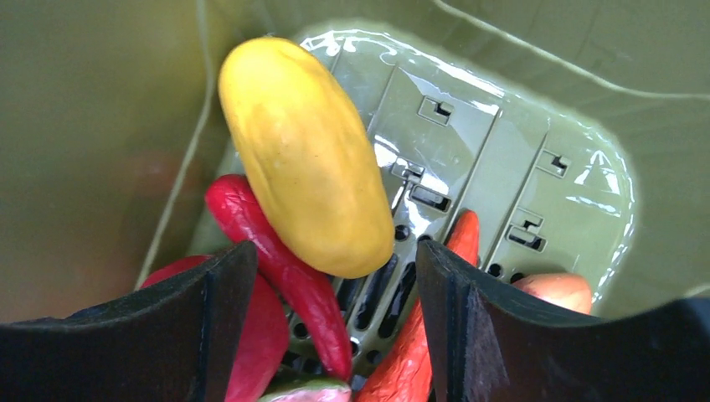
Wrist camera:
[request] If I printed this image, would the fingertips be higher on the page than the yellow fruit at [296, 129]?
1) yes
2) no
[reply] 2
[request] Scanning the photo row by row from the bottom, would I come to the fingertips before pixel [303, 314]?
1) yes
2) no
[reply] 2
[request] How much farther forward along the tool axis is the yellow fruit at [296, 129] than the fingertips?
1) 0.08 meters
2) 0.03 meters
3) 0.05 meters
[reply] 2
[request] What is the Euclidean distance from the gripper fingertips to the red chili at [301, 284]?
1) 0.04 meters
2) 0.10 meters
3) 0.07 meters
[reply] 1
